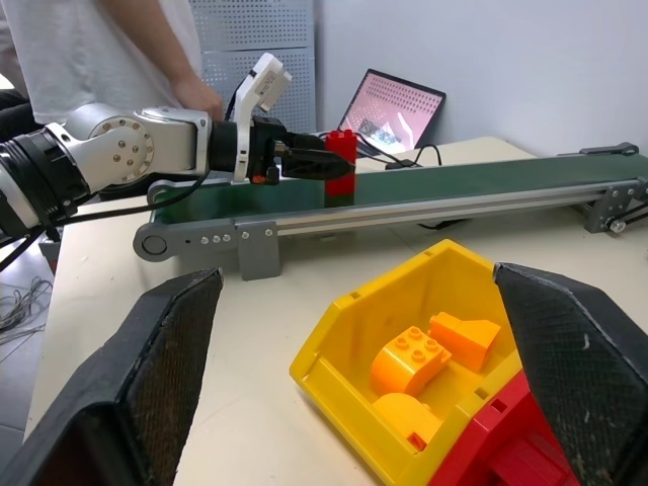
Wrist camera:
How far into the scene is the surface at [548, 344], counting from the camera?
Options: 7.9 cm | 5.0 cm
7.9 cm
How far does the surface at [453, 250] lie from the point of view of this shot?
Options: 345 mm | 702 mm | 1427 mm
345 mm
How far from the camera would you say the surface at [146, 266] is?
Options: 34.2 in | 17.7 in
17.7 in
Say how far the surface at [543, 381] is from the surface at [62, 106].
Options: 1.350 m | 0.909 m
0.909 m
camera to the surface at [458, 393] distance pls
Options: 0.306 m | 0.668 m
0.306 m
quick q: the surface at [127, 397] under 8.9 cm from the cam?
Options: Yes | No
Yes
